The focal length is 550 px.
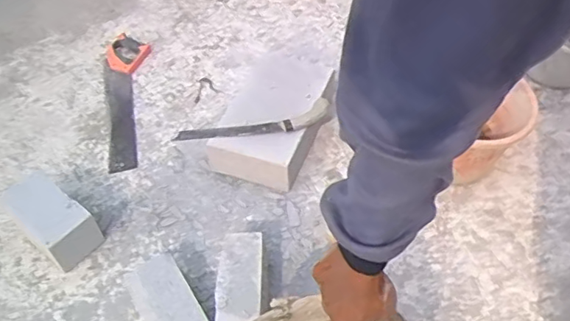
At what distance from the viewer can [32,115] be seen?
5.142 feet

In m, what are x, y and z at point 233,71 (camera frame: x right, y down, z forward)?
(-0.149, -0.260, 1.588)

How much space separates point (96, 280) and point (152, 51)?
794 millimetres

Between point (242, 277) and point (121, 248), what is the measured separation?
0.349 metres

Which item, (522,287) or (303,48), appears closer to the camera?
(522,287)

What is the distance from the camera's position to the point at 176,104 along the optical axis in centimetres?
154.0

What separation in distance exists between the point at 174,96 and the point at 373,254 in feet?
3.901

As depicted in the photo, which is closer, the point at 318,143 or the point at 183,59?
the point at 318,143

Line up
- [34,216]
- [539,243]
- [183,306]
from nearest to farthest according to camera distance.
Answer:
[183,306] → [539,243] → [34,216]

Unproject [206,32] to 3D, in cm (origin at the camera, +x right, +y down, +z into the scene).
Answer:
(-25.1, -40.9, 174.8)

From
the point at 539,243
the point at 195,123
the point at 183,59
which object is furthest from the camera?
the point at 183,59

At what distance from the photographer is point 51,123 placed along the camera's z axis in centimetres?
153.2

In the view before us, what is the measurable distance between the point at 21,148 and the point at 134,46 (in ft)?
1.498

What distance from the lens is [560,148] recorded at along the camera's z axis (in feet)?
4.310

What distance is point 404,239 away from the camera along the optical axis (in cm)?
46.8

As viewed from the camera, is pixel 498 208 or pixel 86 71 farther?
pixel 86 71

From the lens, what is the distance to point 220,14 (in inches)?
70.84

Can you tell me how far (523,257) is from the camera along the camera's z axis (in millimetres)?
1123

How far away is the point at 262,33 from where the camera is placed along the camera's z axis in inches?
67.10

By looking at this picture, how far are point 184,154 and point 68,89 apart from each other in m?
0.490

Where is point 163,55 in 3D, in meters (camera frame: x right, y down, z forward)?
(-0.375, -0.325, 1.689)

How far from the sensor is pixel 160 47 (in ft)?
5.619

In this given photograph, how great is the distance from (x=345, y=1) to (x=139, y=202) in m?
0.941
